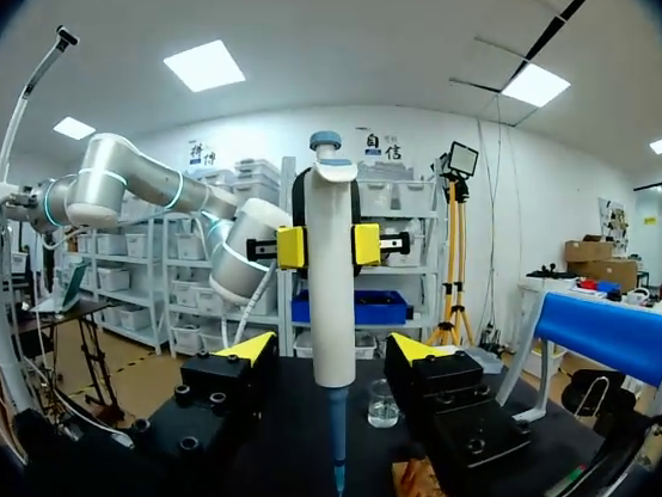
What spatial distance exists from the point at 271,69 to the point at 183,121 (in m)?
1.481

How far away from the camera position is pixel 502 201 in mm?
2275

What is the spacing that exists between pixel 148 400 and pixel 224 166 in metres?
2.348

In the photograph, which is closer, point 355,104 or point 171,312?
point 171,312

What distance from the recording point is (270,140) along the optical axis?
95.97 inches

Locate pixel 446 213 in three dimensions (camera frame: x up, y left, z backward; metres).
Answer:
(0.256, -0.840, -1.692)

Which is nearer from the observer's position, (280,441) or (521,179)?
(280,441)

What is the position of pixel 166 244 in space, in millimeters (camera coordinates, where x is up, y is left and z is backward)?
(35, 1513, -1969)

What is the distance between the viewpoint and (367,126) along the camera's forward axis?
2.373 m

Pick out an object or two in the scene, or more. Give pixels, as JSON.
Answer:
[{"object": "pipette", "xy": [331, 289]}]

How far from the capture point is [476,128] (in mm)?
2298

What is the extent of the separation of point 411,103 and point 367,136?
64.4 cm

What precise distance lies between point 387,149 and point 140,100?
2.790m

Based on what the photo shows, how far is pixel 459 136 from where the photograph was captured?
7.578 feet

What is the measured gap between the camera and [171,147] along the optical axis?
251.5cm

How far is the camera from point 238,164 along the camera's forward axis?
1.919m

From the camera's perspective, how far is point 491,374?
0.498 metres

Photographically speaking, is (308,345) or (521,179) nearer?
(308,345)
